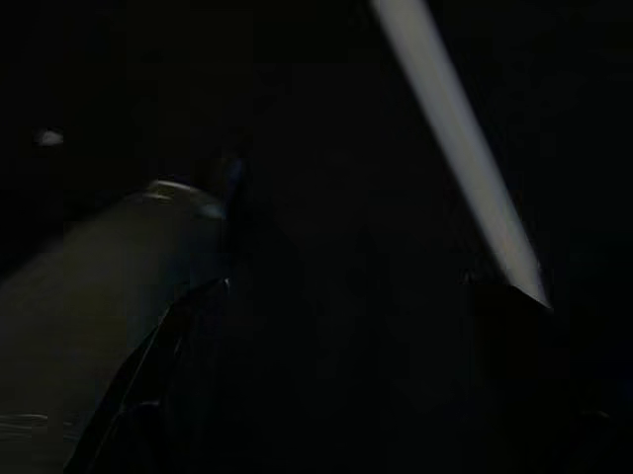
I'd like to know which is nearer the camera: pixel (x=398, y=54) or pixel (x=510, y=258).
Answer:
pixel (x=398, y=54)
